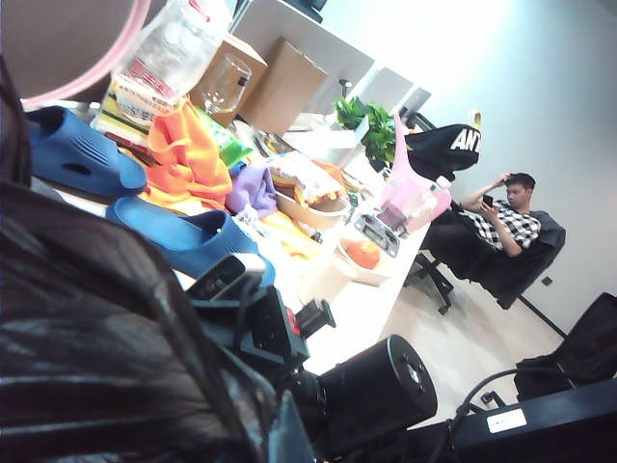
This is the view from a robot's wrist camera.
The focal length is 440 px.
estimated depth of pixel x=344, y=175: 4 feet
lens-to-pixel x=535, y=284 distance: 16 feet
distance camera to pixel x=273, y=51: 4 feet
